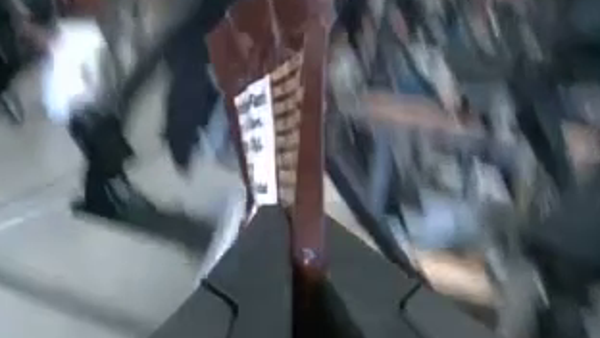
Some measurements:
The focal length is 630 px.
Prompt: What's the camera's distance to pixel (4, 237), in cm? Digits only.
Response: 258.9

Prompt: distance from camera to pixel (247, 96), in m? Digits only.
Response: 0.121

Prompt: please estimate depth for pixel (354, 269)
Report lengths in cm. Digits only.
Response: 8.1

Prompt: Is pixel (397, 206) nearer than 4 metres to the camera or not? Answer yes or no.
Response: Yes.

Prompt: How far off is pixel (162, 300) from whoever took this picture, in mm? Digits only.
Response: 2283

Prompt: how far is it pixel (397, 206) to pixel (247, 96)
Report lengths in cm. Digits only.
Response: 232.1

